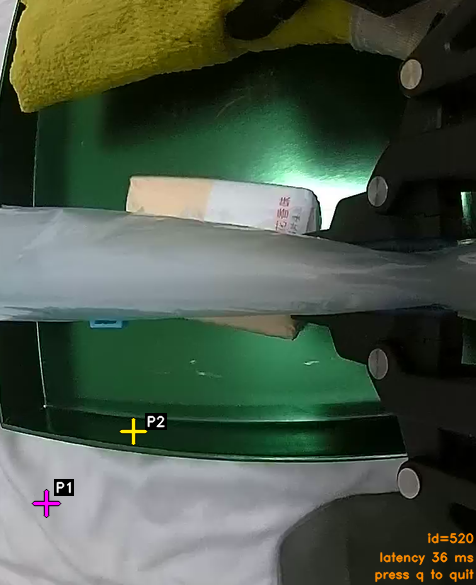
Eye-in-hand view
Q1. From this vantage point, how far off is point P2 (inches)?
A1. around 5.8 inches

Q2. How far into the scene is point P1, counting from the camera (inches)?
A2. around 6.4 inches

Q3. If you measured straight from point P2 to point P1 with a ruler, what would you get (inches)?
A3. around 3.2 inches

